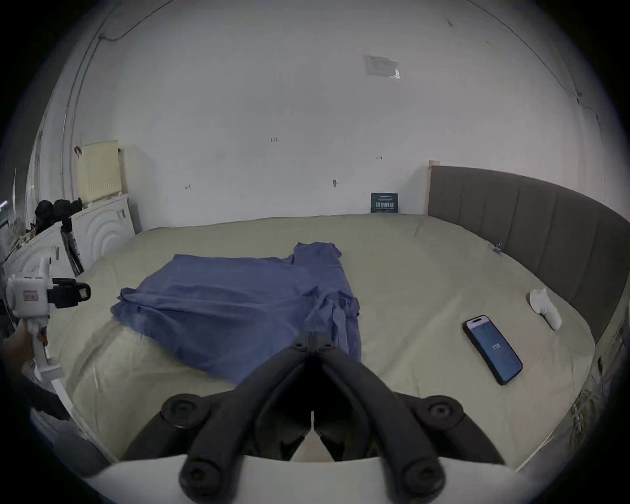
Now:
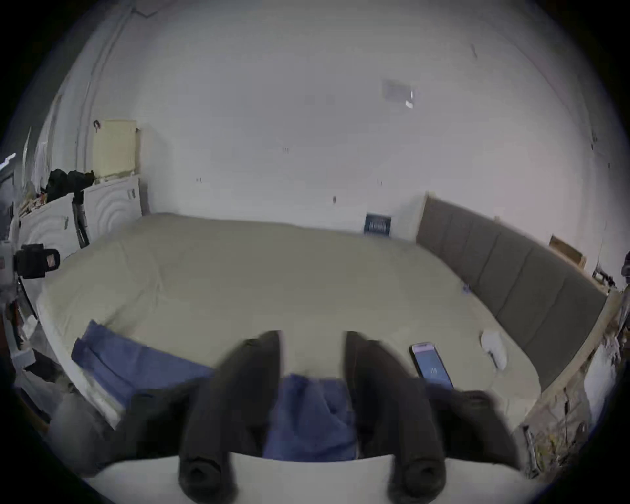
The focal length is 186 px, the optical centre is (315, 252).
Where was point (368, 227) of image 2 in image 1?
[375, 207]
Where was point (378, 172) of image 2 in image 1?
[376, 148]
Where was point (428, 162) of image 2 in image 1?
[425, 131]
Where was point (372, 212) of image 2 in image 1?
[376, 191]
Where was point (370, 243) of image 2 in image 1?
[383, 222]
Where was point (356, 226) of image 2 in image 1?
[362, 207]
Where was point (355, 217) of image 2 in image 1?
[359, 198]
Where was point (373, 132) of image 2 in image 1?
[363, 107]
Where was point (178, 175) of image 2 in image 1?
[166, 187]
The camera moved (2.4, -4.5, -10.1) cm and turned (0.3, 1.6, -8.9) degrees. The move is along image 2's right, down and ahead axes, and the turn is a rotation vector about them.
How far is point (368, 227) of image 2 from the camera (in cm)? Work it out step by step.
In image 1: (375, 207)
Lens distortion: small
Corrected for the turn = (375, 207) rotated by (-0.3, -1.6, 8.9) degrees = (375, 218)
Parallax in y = 218 − 227 = -9 px, too small to triangulate
Depth by eye ≈ 121.9 cm
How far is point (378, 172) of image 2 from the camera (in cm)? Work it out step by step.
In image 1: (376, 148)
Lens distortion: too large to triangulate
Depth by eye ≈ 107.3 cm
